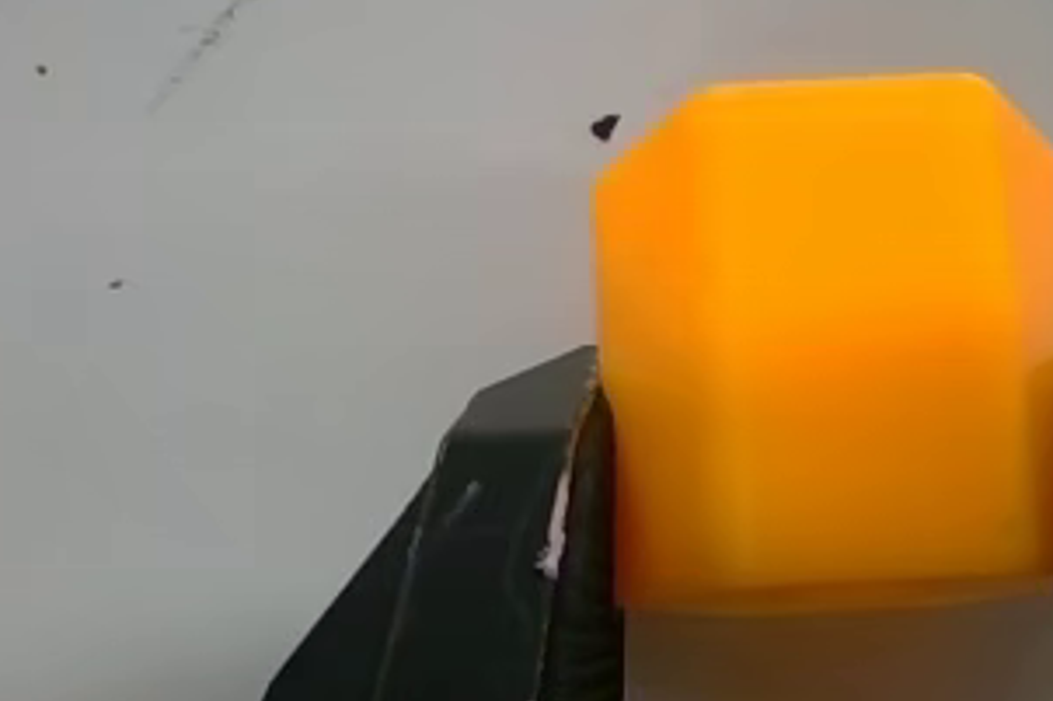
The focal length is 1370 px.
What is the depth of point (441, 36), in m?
0.111
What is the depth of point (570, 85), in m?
0.110
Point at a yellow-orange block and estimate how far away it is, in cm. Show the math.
Position in the image: (845, 329)
Opposite edges: (823, 80), (855, 609)
Size in pixels = √((855 − 823)² + (609 − 80)²) = 530 px
Real size ≈ 3.2 cm
Depth = focal length × real size / size in pixels = 1370 × 3.2 / 530 = 8.3 cm
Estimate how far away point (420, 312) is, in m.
0.103
